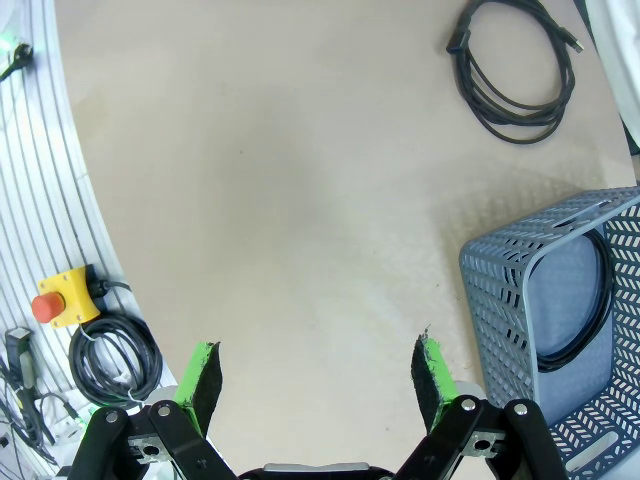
From where the picture was taken, the spot at (190, 265) is about 32 cm away.
Looking through the camera, the yellow emergency-stop box at (64, 294) is about 40 cm away.
Taking depth into account, the yellow emergency-stop box at (64, 294) and the spot at (15, 303) are 18 cm apart.
